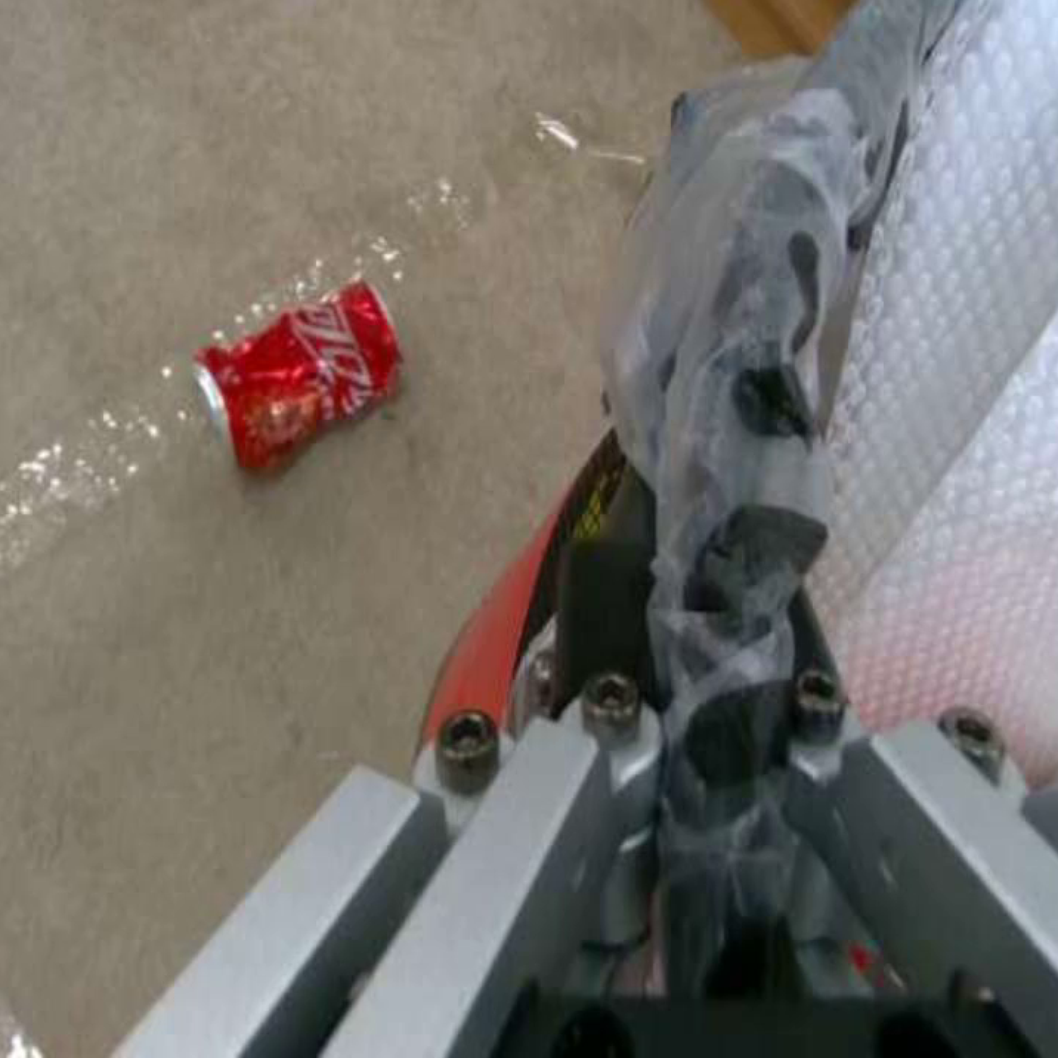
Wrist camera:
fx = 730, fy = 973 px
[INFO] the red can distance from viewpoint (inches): 18.5
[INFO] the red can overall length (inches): 4.7
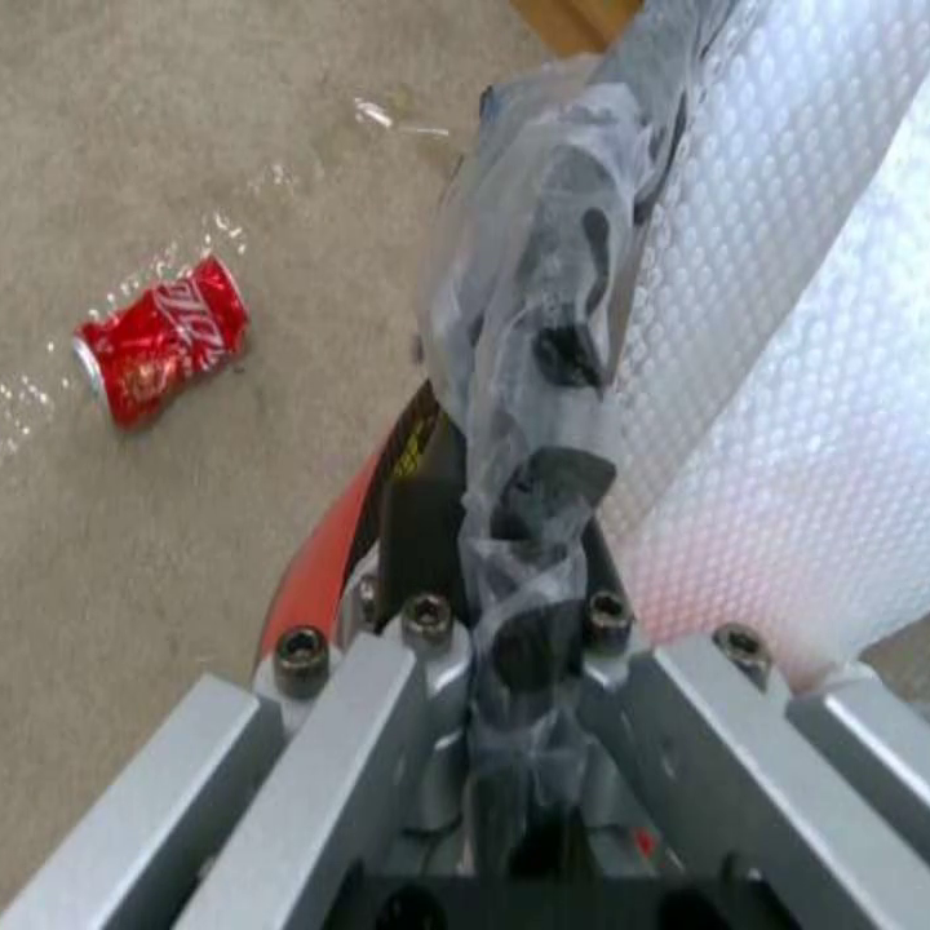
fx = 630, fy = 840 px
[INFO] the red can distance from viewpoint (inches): 19.2
